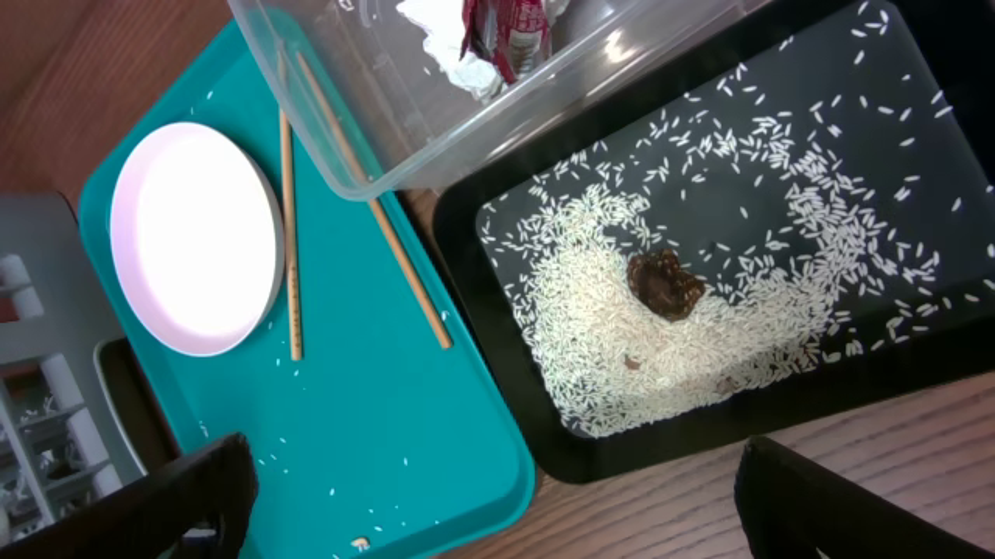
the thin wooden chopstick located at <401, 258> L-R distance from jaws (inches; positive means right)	-2.6
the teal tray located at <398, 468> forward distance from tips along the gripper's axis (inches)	8.2
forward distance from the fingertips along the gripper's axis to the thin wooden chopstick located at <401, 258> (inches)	9.9
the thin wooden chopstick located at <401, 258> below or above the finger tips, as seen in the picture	above
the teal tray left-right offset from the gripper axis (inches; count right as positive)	-2.8
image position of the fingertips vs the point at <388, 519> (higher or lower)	higher
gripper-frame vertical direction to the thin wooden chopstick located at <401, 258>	down
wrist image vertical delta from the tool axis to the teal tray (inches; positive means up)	-8.4
